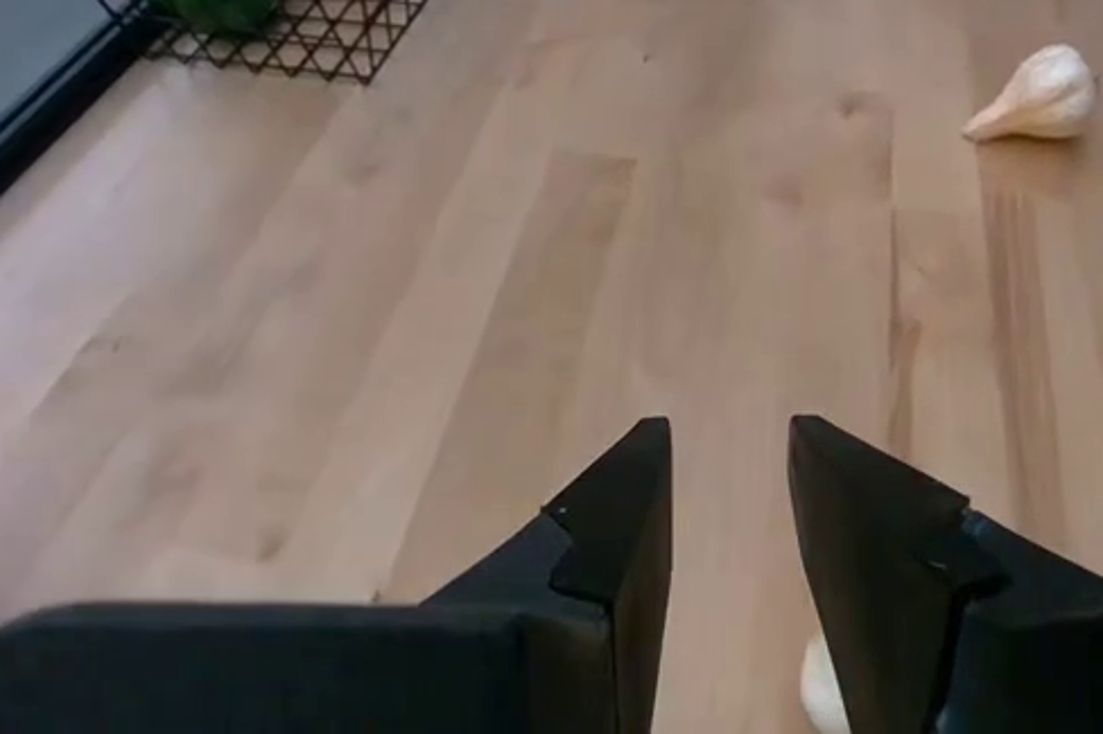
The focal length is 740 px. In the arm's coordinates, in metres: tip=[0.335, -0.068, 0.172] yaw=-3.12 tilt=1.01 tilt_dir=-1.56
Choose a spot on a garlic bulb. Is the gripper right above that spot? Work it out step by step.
Garlic bulb: at (1043, 109)
Spot straight below the gripper: (681, 712)
Error right in the image ≈ 0.198 m
Error up in the image ≈ 0.284 m
Image right, in the arm's axes = (cos(yaw), sin(yaw)) = (cos(-3.12), sin(-3.12)) = (-1.000, -0.022)
Image up, in the arm's axes = (-sin(yaw), cos(yaw)) = (0.022, -1.000)
Move = error right * image right + error up * image up = 0.198 * (-1.000, -0.022) + 0.284 * (0.022, -1.000) = (-0.192, -0.288) m
Goal = tip + move = (0.335, -0.068) + (-0.192, -0.288) = (0.143, -0.356) m
Length of the move = sqrt((-0.192)^2 + (-0.288)^2) = 0.346 m
Lined up (within 0.02 m)? 0.346 >= 0.02, so no
